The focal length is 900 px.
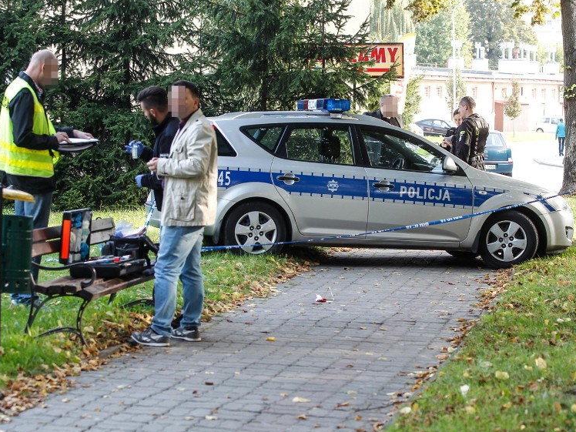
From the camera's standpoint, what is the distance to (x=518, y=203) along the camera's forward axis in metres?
10.8

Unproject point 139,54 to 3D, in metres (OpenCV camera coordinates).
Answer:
(-2.88, -3.14, 17.49)

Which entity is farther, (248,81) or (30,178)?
(248,81)

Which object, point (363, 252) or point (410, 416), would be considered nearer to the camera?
point (410, 416)

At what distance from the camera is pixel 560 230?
1102cm

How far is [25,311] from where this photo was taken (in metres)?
7.14

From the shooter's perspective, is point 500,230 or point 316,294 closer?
point 316,294

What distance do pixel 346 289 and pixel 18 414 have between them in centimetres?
481

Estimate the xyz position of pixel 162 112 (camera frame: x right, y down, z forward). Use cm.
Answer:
(-100, -82, 713)

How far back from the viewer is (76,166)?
1702cm

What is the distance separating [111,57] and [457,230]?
8.99m

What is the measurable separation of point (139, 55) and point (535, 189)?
30.1 ft

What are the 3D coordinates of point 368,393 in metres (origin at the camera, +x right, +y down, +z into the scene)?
(0.51, 1.11, 5.65)

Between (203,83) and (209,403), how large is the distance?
484 inches

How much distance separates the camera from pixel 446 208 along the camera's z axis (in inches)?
427

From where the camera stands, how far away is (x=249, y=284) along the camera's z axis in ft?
30.5

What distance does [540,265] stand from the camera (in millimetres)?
10558

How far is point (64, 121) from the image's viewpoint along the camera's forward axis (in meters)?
17.1

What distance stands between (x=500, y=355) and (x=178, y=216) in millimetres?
2538

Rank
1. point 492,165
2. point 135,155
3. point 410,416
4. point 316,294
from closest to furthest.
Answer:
point 410,416 → point 135,155 → point 316,294 → point 492,165

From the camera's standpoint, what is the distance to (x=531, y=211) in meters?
10.9

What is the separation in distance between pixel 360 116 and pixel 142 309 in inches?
179

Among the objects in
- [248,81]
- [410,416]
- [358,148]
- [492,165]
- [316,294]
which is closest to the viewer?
[410,416]
